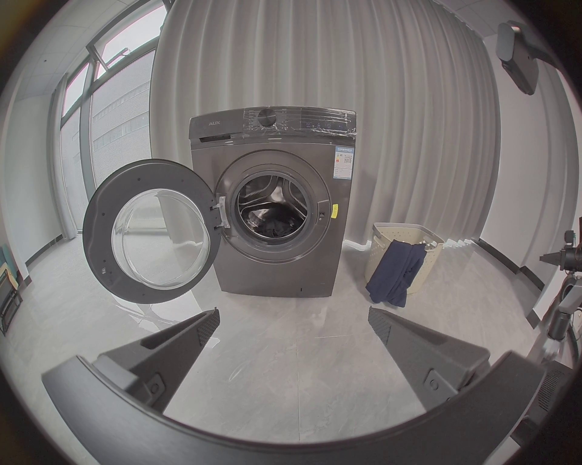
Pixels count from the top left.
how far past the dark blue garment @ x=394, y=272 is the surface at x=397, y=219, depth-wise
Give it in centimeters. about 53.1 cm
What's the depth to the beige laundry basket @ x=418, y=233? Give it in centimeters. about 82.0 cm
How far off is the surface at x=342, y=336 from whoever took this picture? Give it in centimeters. about 58.1 cm
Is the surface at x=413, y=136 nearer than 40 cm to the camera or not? no
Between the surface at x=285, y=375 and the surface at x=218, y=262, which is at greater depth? the surface at x=218, y=262
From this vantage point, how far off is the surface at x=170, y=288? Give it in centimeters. about 39.4 cm
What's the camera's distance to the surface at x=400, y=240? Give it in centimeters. about 86.1 cm
